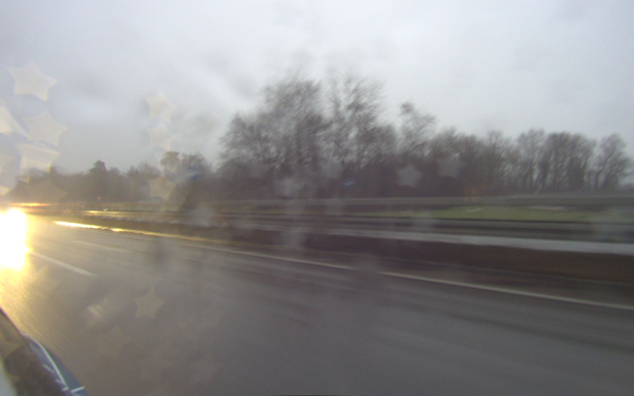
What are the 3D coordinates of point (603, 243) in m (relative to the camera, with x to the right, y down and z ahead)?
(5.31, 0.83, 6.00)

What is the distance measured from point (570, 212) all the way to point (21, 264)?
40.3 feet

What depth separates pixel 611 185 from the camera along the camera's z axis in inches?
234

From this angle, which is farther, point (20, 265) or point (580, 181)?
point (20, 265)

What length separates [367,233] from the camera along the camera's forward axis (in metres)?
9.81

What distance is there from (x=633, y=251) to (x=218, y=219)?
39.2 feet

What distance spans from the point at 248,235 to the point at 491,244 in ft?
24.8

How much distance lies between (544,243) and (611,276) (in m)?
1.19

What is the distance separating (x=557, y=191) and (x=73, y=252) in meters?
12.7

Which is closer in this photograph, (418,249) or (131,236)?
(418,249)

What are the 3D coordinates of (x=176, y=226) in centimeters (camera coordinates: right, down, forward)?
(-672, 142, 1628)

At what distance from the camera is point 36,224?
79.2ft

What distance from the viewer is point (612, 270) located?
5.46m

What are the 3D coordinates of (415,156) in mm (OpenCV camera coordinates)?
(2635, -1000, 8402)

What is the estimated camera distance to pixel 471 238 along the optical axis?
7.34 meters

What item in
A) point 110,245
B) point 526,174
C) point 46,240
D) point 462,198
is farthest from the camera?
point 46,240

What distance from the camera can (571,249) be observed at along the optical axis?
654cm

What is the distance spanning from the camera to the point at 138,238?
13.4m

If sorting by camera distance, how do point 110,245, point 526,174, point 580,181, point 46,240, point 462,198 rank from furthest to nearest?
point 46,240, point 110,245, point 462,198, point 526,174, point 580,181

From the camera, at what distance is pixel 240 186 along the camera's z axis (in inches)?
2132

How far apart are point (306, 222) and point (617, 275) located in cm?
704

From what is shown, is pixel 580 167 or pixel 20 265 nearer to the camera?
pixel 580 167

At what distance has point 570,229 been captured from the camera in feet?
20.4
